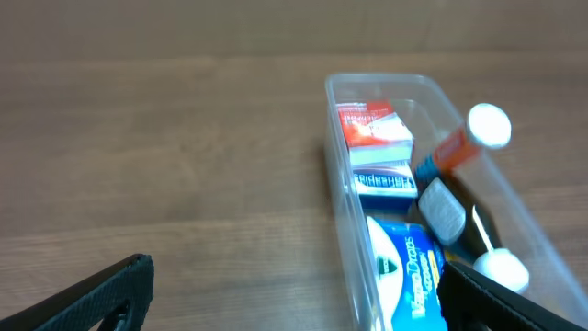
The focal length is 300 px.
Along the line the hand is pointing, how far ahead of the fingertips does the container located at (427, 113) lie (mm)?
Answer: 276 mm
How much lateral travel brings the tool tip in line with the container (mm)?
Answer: Right 157 mm
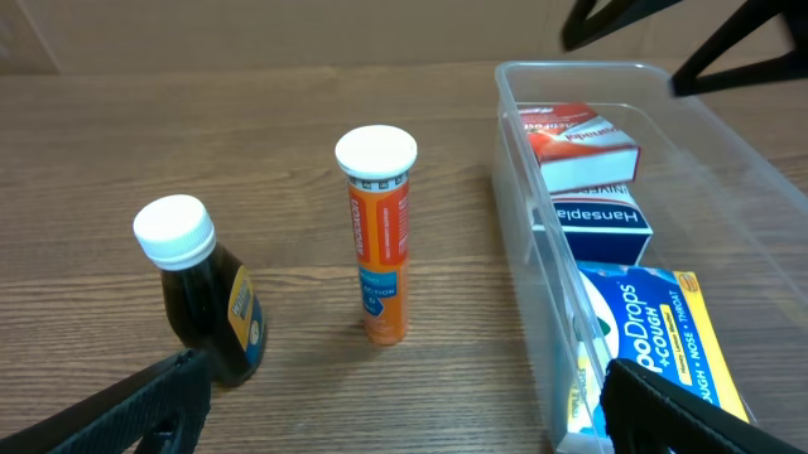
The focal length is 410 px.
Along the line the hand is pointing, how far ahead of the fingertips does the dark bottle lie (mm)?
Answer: 88 mm
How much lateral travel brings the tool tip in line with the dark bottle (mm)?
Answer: Left 92 mm
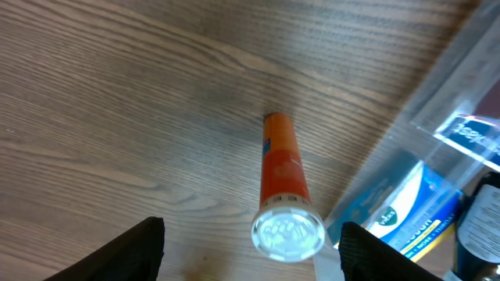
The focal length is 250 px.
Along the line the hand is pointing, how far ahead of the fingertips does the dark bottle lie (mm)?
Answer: 67 mm
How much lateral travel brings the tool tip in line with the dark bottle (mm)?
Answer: Right 180 mm
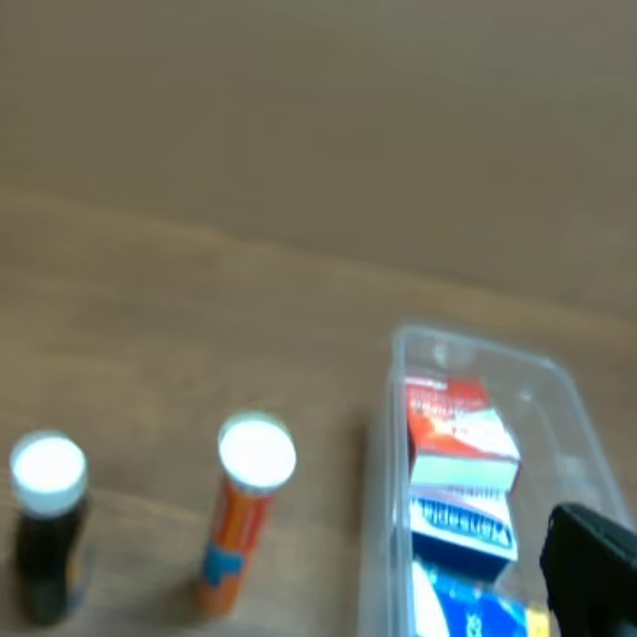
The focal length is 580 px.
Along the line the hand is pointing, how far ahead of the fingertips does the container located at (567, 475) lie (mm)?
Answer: 233 mm
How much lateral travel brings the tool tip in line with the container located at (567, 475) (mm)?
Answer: Right 204 mm
